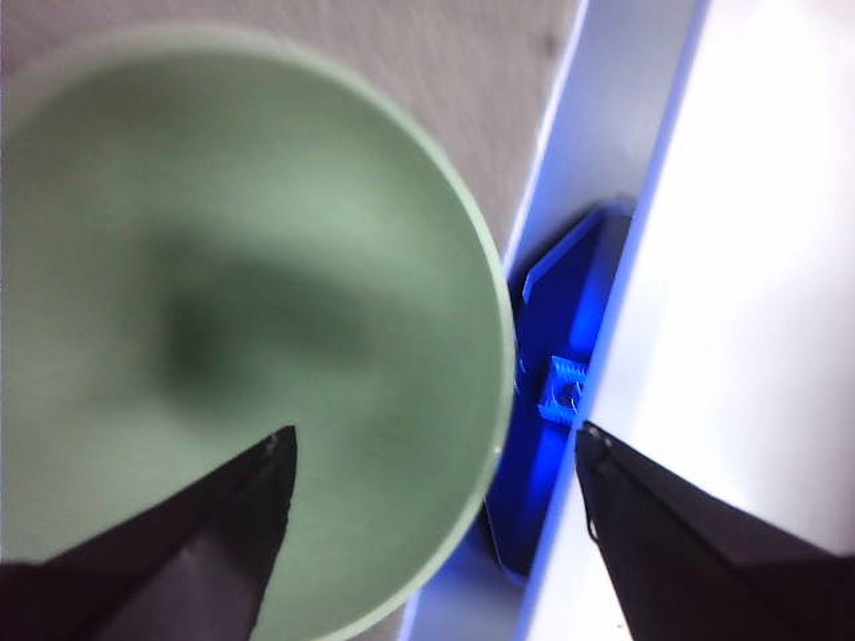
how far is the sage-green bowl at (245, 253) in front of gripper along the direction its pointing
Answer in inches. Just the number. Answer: 3.4
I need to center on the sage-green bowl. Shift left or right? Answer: left
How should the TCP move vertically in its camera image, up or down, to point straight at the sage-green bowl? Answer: up
